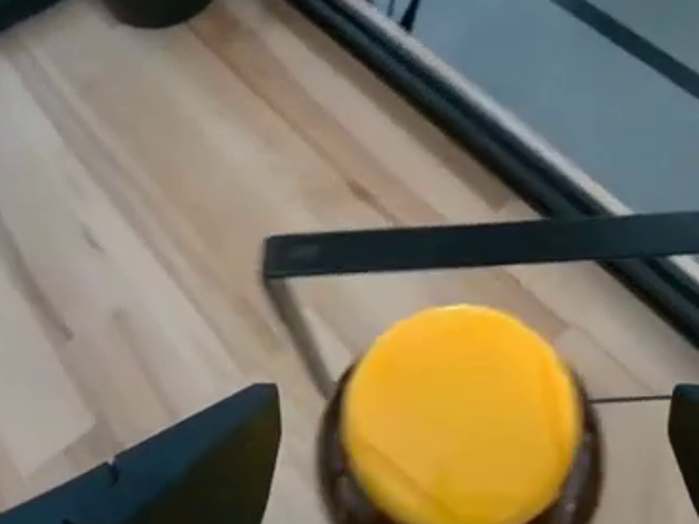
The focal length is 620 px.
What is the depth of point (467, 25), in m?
1.629
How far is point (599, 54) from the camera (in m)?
1.564
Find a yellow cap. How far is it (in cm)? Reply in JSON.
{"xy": [459, 423], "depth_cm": 11.4}
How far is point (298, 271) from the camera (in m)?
0.136
